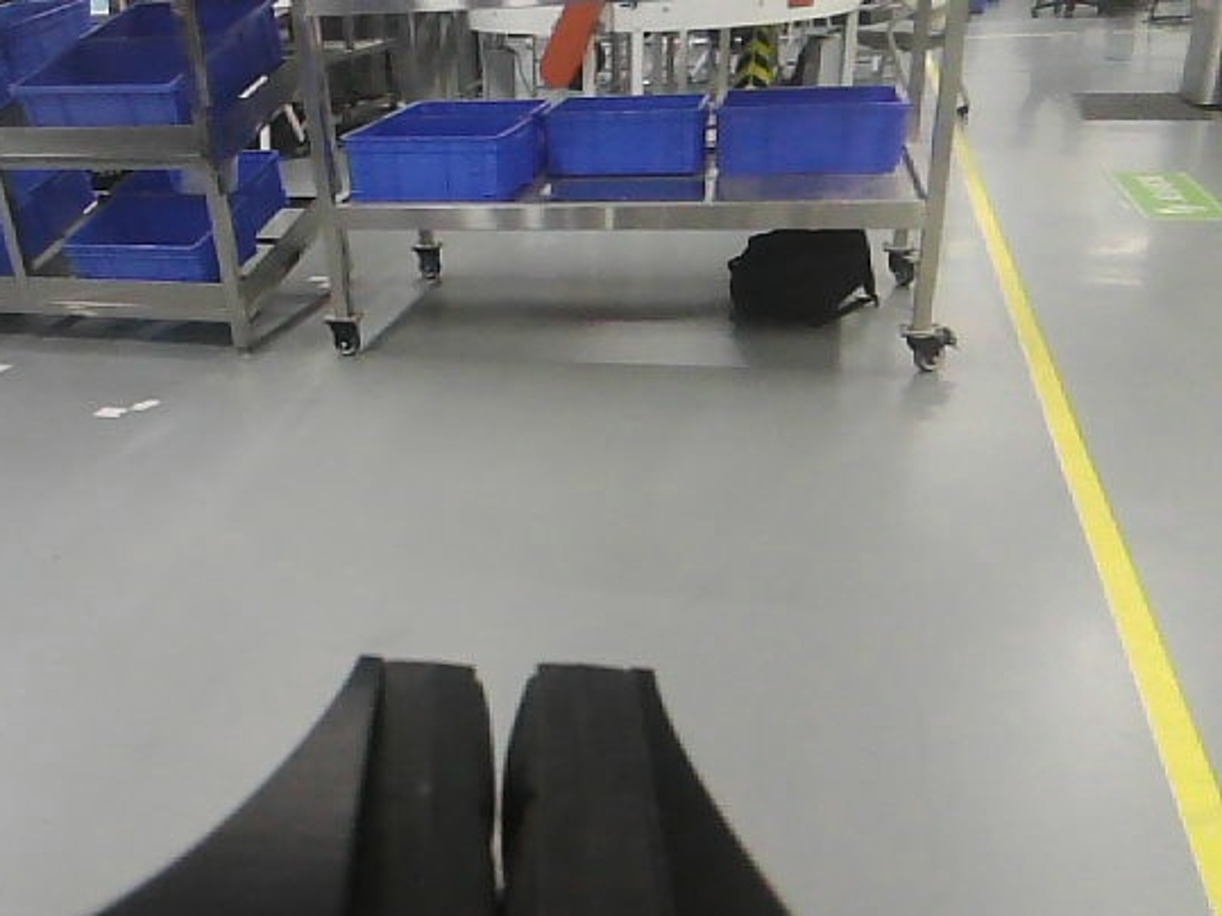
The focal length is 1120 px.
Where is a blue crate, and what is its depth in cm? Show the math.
Pixel: (776, 130)
Opposite edges: (719, 130), (903, 130)
Apparent size = 903 − 719 = 184 px
Real size ≈ 41.6 cm
Depth = focal length × real size ÷ apparent size = 1120 × 41.6 ÷ 184 = 253.2 cm
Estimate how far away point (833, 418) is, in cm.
231.6
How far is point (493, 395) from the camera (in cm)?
253.2
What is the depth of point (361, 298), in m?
3.23
